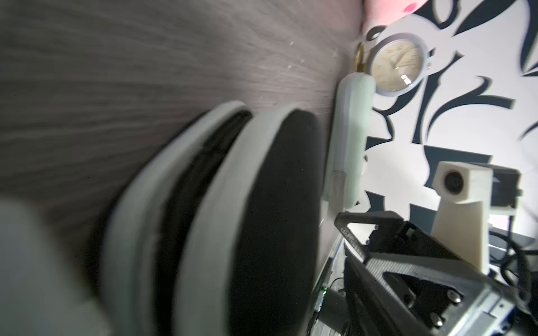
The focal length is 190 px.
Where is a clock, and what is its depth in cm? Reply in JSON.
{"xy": [396, 63], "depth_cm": 29.5}
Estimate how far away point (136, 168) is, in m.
0.063
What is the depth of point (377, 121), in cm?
56.1
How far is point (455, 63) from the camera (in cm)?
45.1
